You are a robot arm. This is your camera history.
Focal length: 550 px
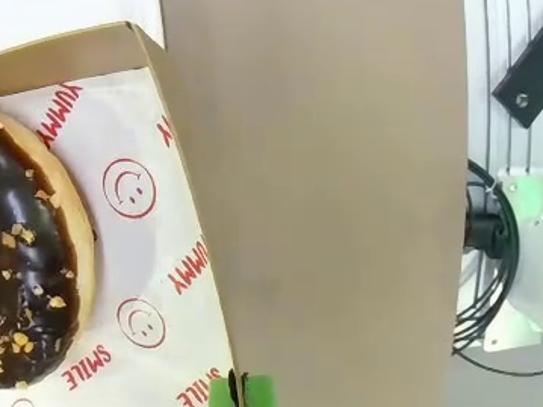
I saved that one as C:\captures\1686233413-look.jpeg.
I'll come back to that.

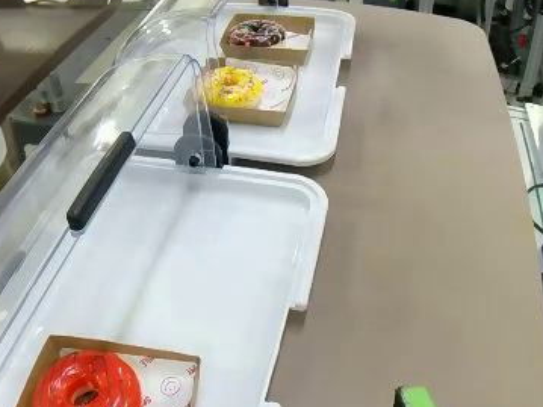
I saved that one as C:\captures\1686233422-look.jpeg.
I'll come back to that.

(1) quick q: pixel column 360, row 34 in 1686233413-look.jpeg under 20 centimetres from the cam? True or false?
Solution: False
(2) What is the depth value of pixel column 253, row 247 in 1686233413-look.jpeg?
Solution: 47.8 centimetres
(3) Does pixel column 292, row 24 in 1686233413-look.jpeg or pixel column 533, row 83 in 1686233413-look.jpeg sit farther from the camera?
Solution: Pixel column 533, row 83 in 1686233413-look.jpeg
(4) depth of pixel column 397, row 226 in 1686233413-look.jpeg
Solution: 48.5 centimetres
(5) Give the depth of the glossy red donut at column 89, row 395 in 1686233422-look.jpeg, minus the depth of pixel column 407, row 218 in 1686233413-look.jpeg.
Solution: -7.8 centimetres
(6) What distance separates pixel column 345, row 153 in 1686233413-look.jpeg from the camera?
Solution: 46.2 centimetres
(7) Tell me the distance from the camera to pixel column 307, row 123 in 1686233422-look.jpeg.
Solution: 72.7 centimetres
